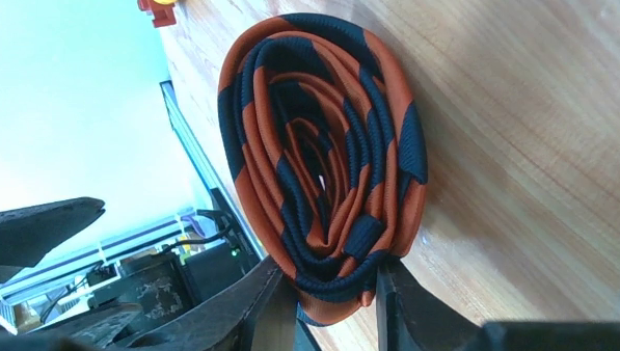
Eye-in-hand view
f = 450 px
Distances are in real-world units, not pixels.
**Checking: how far is pixel 538,49 from pixel 323,271?**
76 mm

**Would you say pixel 538,49 is behind pixel 445,268, depth-wise, from the camera's view?**
no

**Say the depth of pixel 144,298.**
446 mm

**Based on this photo, what's the distance between pixel 245,76 and pixel 421,263?**
98 mm

**Give the depth of pixel 356,32 relative to the camera.**
142 mm

